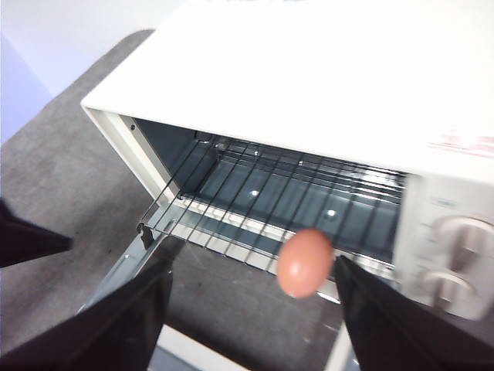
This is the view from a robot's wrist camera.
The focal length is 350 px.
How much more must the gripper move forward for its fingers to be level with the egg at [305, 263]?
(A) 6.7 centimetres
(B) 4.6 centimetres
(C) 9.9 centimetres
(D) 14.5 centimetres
(D) 14.5 centimetres
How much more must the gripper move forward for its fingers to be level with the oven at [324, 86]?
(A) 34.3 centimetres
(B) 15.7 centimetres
(B) 15.7 centimetres
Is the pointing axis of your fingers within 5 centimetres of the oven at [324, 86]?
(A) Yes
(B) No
(B) No
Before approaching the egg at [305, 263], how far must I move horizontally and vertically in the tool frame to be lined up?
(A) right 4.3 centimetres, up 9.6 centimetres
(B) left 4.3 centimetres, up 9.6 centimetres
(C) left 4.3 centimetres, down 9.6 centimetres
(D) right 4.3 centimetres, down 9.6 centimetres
(D) right 4.3 centimetres, down 9.6 centimetres
